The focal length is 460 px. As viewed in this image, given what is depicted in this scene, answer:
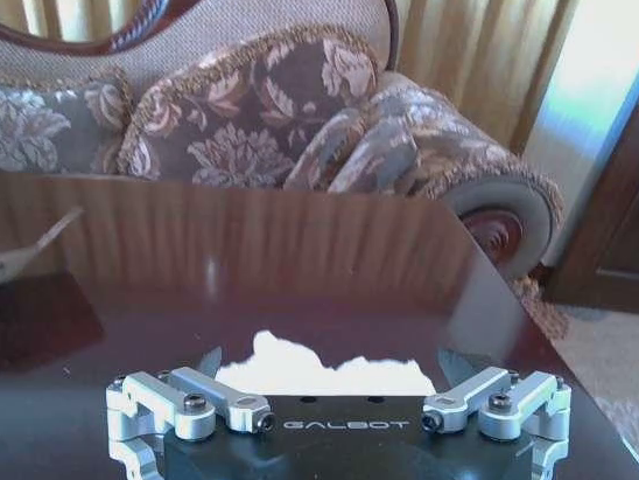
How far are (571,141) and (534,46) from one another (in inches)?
28.38

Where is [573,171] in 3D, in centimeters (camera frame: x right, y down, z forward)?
(94.1, -25.5, 171.4)

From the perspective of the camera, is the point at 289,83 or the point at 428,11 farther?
the point at 428,11

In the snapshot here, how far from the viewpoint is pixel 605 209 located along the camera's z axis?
1596mm

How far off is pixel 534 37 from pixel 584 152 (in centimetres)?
81.7

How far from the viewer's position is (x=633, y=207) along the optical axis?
158.2cm

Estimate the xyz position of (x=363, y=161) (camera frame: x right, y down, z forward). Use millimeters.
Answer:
(89, -159, 938)

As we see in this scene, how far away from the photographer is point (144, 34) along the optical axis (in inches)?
57.19

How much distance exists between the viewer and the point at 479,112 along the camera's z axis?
233.3 cm

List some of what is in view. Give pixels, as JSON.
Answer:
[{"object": "white paper", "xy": [349, 376]}]

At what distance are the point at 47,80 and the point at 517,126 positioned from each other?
209.8 cm

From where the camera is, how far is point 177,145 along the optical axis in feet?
4.271

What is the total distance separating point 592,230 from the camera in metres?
1.643

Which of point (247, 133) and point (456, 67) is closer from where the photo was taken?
point (247, 133)

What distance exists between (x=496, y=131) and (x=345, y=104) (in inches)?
52.31

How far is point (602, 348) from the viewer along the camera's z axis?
161.0 cm

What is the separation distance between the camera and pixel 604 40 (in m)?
1.612

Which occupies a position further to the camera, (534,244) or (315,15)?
(315,15)
